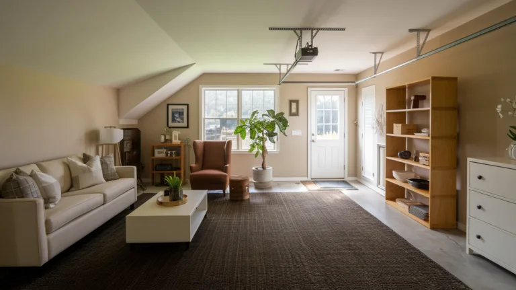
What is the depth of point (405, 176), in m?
4.277
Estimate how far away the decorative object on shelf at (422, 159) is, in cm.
372.3
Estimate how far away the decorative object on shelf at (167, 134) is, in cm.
634.8
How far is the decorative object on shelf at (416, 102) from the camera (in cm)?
407.0
